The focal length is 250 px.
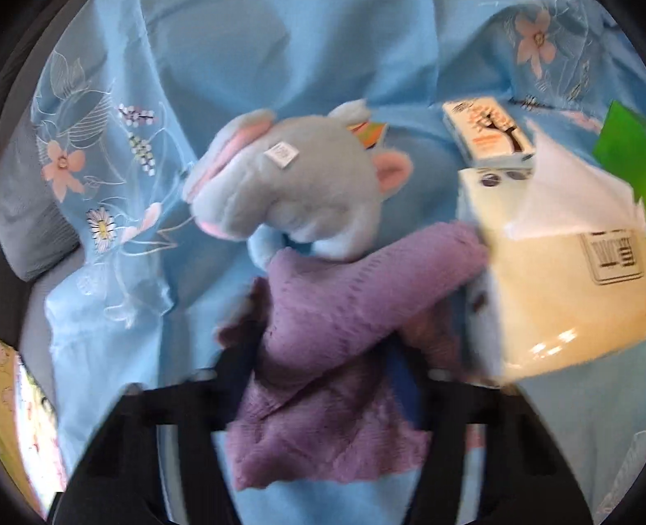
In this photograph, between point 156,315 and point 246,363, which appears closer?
point 246,363

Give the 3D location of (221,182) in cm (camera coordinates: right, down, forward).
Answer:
(-4.1, -3.2, 9.1)

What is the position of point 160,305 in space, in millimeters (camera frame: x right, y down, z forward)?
(-116, 30, 151)

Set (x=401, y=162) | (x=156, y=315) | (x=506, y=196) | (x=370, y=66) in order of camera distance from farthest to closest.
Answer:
(x=370, y=66) → (x=156, y=315) → (x=401, y=162) → (x=506, y=196)

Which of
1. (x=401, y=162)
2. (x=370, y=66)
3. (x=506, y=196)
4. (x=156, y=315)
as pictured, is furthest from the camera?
(x=370, y=66)

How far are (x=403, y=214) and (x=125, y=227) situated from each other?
0.308 metres

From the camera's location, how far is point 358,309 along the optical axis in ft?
0.258

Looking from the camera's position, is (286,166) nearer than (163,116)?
Yes

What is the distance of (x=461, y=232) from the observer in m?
0.075

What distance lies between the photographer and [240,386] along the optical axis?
0.255 feet

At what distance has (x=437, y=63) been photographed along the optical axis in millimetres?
154

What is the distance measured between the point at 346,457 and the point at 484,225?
4.40 inches

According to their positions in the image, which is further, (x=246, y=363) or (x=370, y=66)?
(x=370, y=66)

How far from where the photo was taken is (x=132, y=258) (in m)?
0.142

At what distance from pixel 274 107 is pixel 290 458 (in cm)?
26.5

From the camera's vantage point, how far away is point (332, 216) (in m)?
0.112

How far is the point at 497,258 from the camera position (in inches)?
2.77

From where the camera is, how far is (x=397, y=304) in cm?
7.6

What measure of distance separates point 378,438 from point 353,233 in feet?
0.316

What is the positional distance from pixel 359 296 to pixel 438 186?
0.116 meters

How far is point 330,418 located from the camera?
9.4cm

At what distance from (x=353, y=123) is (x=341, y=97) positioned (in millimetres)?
130

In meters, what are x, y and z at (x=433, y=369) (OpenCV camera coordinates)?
(0.038, 0.037, 0.075)
